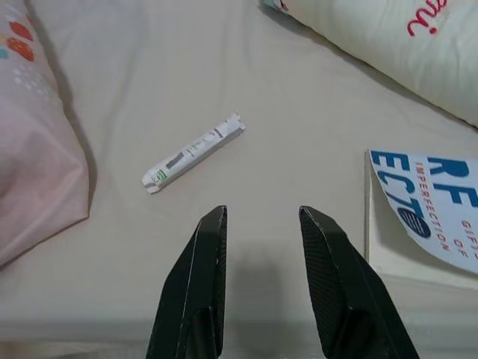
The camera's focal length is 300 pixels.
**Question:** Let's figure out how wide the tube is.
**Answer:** Something like 2.5 cm.

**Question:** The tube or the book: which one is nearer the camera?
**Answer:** The book is closer to the camera.

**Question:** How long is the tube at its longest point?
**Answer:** Roughly 14.7 cm at its longest.

